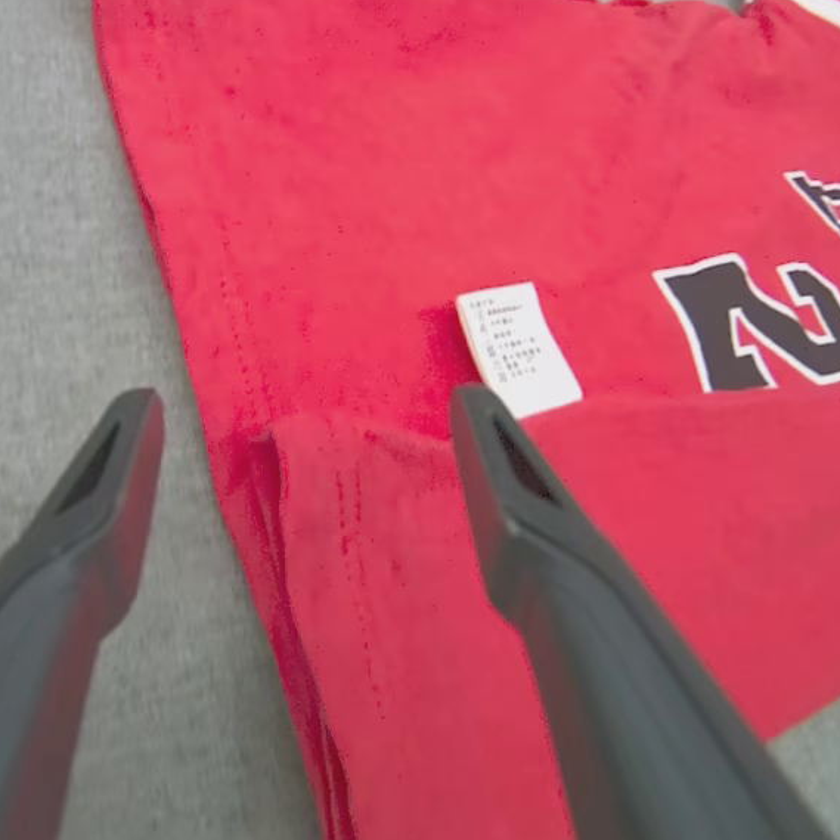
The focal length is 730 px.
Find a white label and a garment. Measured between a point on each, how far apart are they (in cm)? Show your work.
White label: at (526, 372), depth ~ 17.3 cm
Garment: at (749, 177), depth ~ 24.4 cm
Offset across the image ~ 11.6 cm
Depth offset = 24.4 - 17.3 = 7.1 cm
Straight-line distance = sqrt(offset across the image**2 + depth offset**2) = sqrt(11.6**2 + 7.1**2) = 13.6 cm
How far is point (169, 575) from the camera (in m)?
0.140
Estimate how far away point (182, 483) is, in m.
0.147
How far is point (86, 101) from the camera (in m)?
0.176
